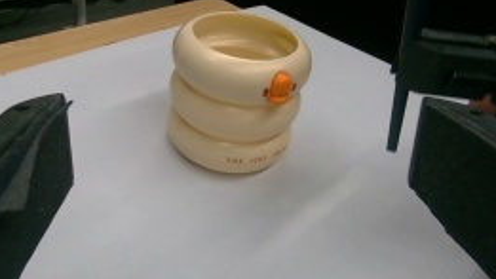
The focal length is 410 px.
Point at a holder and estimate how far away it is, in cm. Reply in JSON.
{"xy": [236, 92], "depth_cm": 26.6}
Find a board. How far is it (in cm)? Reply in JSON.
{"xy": [352, 162], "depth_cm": 34.9}
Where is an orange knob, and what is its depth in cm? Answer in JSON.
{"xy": [280, 88], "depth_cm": 26.4}
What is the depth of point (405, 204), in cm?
31.6
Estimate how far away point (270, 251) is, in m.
0.264
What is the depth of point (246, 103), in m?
0.271
